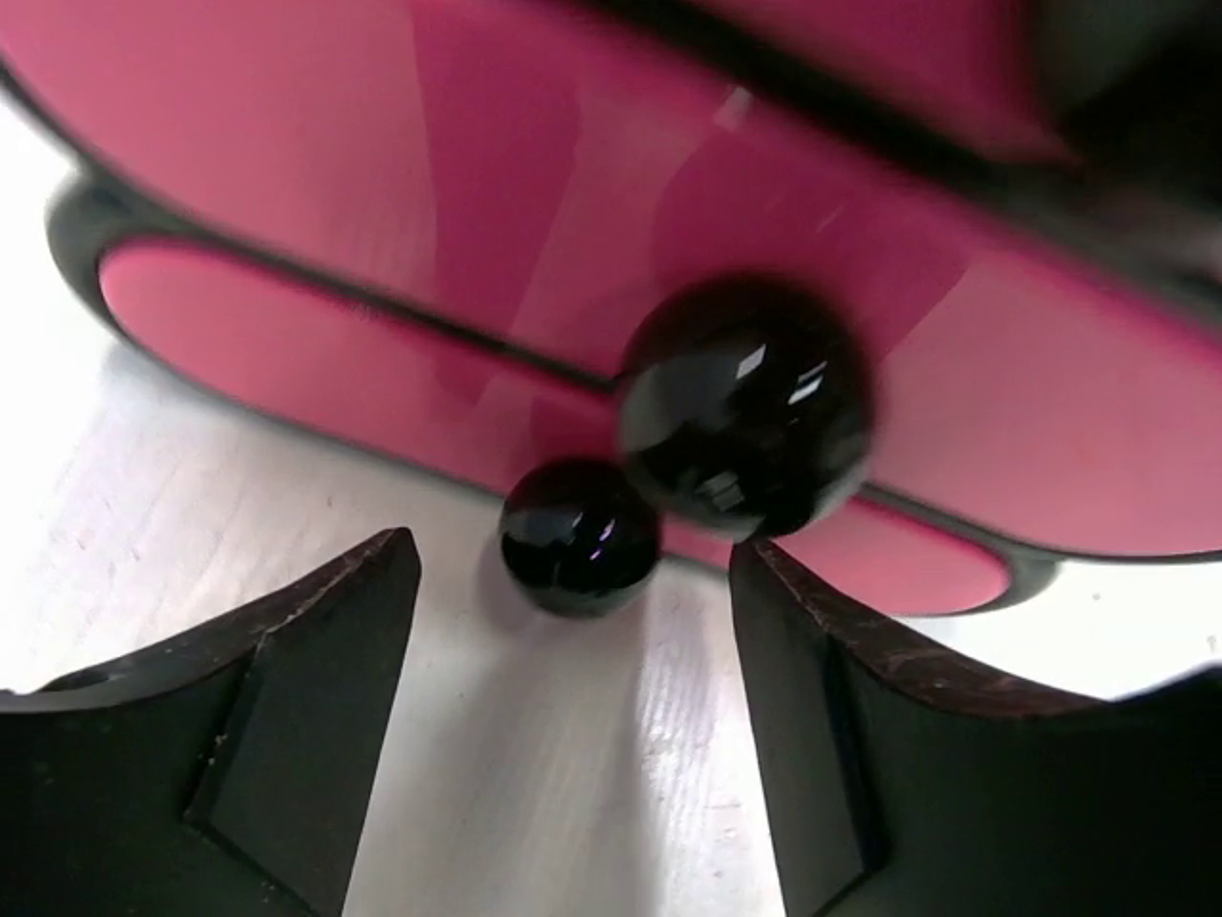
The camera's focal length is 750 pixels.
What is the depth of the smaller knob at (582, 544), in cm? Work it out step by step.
Actual span ≈ 3.0 cm
Endpoints: (524, 476), (629, 599)
Apparent span = √((629 - 524)² + (599 - 476)²) = 162 px
Distance = focal length · actual span / apparent span = 750 · 3.0 / 162 = 13.9 cm
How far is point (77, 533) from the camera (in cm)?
14.0
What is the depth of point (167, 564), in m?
0.143
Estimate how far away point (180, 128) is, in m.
0.086
